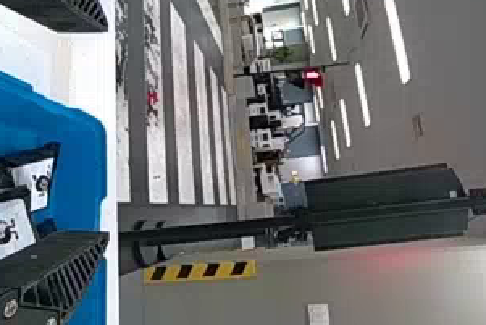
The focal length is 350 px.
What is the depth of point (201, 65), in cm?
507.4
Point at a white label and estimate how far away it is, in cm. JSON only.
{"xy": [33, 175], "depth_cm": 42.2}
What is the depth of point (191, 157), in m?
4.005
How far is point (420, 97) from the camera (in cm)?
406.9
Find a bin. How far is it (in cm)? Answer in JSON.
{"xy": [4, 120], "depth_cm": 44.4}
